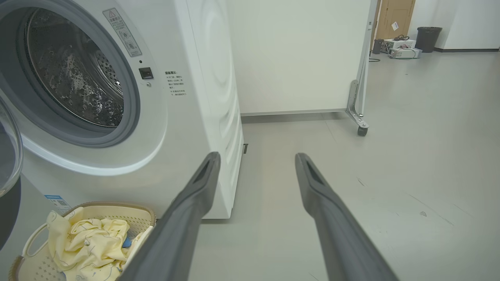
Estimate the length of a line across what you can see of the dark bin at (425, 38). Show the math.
Physical size ~ 20.9 cm
Endpoints: (416, 38), (436, 40)
Size in the image = sqrt((436 - 416)**2 + (40 - 38)**2) = 20 px
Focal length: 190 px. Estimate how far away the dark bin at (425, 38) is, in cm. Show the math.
Depth = focal length * physical size / size in the image = 190 * 20.9 / 20 = 198.5 cm
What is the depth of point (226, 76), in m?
0.557
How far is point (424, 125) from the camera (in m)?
0.876
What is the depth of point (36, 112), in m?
0.393
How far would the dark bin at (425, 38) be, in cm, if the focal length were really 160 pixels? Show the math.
Depth = focal length * physical size / size in the image = 160 * 20.9 / 20 = 167.2 cm
